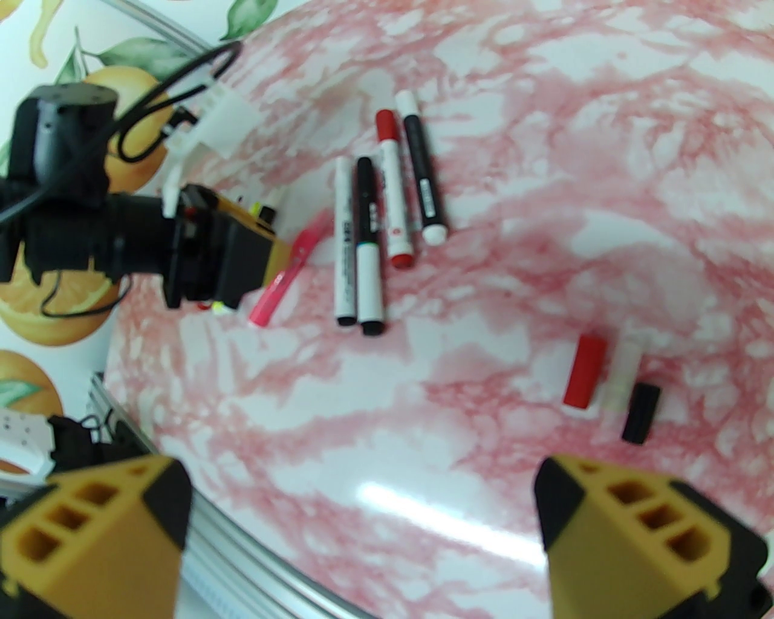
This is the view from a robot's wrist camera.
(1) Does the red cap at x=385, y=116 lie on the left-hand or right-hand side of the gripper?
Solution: right
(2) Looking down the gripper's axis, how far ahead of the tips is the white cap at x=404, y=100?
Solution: 28.7 centimetres
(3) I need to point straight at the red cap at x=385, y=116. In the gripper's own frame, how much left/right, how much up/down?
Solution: right: 1.6 centimetres; up: 7.0 centimetres
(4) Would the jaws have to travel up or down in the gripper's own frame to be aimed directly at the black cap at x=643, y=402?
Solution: down
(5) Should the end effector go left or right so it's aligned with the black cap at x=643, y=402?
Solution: right
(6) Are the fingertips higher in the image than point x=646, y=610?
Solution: yes
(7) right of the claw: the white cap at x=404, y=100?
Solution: yes
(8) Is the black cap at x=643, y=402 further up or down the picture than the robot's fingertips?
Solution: up
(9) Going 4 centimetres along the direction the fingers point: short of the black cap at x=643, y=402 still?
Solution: yes
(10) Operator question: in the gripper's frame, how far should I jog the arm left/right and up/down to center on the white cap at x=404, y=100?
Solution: right: 3.2 centimetres; up: 8.5 centimetres
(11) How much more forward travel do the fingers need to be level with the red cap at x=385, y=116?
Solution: 28.6 centimetres
